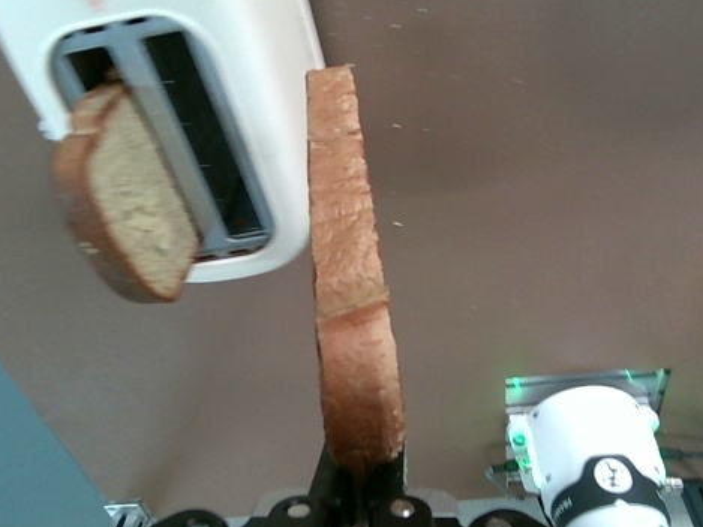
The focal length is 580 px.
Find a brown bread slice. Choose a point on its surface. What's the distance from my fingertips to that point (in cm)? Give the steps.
Where the fingertips would meet: pixel (364, 462), depth: about 16.4 cm
Brown bread slice: pixel (363, 422), depth: about 12.9 cm
Ahead = object depth - fingertip depth = 12.9 - 16.4 = -3.5 cm
Right of the fingertips: about 0.2 cm
Down from the fingertips: about -2.2 cm
Distance = sqrt(ahead^2 + right^2 + down^2) = sqrt((-3.5)^2 + 0.2^2 + (-2.2)^2) = 4.1 cm
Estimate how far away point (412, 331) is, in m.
0.635
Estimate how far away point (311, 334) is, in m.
0.635
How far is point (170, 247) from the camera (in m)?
0.323
